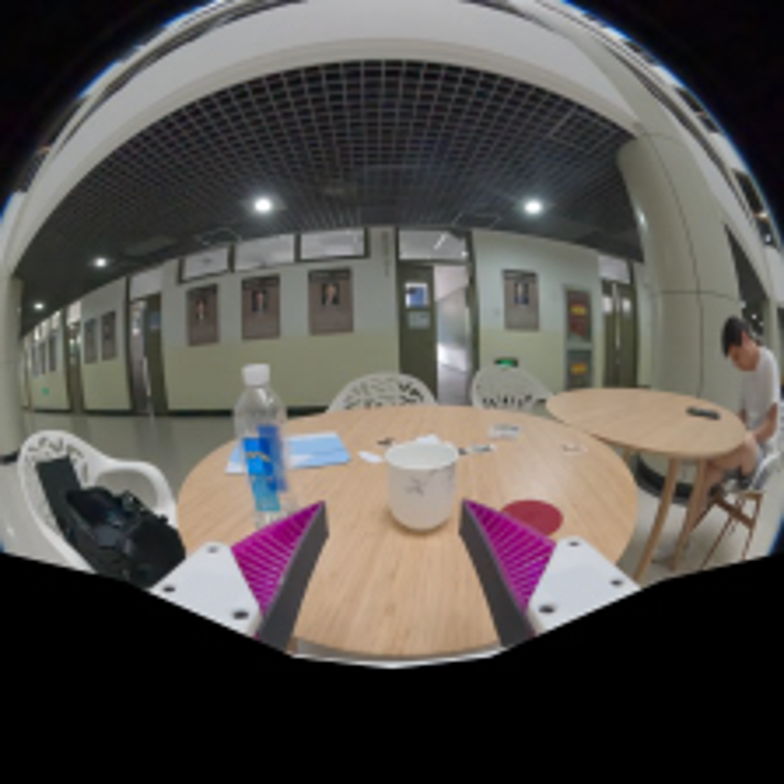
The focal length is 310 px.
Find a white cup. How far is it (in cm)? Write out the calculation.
Location: (421, 484)
Opposite edges: (390, 484), (453, 484)
Apparent size = 453 - 390 = 63 px
Real size ≈ 7.7 cm
Distance = focal length * real size / apparent size = 310 * 7.7 / 63 = 37.9 cm
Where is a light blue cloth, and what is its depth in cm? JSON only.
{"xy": [320, 449], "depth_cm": 69.1}
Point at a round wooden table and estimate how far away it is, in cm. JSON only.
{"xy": [369, 582], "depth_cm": 28.0}
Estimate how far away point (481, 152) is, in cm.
205.9
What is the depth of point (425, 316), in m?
4.660
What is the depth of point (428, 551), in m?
0.333
